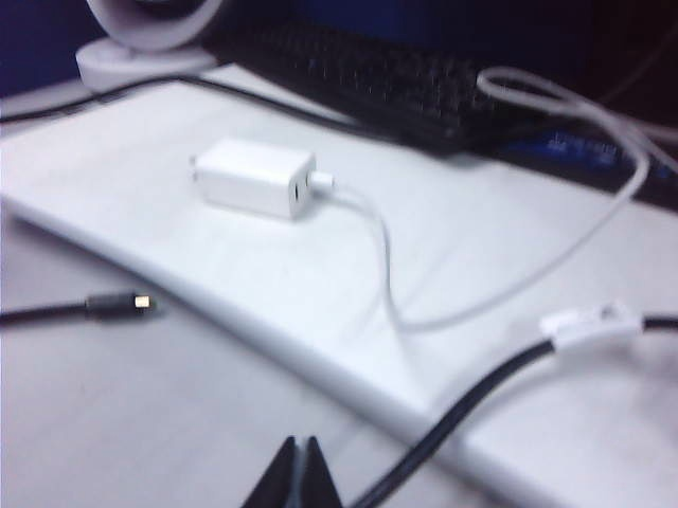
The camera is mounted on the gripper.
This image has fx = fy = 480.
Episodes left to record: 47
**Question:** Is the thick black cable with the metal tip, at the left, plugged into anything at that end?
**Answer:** No, its metal-tipped end is lying unplugged.

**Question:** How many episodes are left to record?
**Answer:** 47 episodes

**Question:** How far away does the black keyboard at <367, 73> sit from the point where this was shot?
**Answer:** 46.4 centimetres

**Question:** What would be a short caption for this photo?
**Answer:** Cables and electronics on a desk

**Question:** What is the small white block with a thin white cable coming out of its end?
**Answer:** It is a charger, or power adapter.

